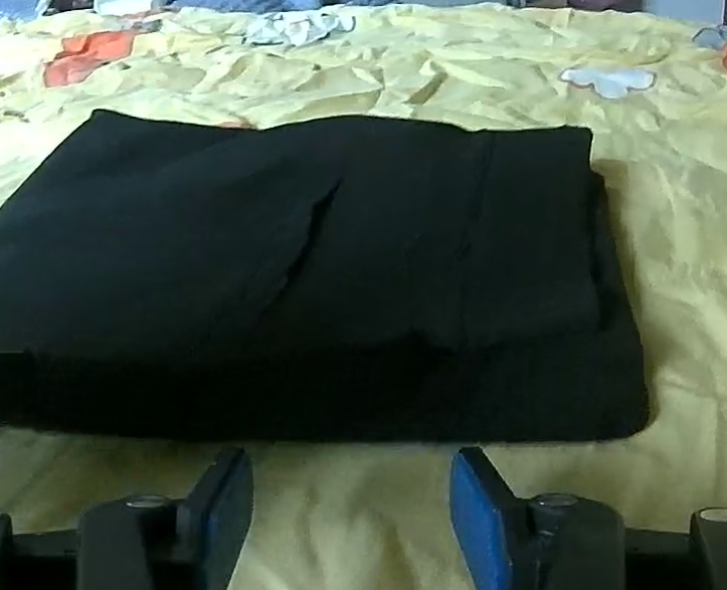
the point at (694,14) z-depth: 2069 mm
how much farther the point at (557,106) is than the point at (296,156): 99 mm
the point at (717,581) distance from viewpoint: 72 mm
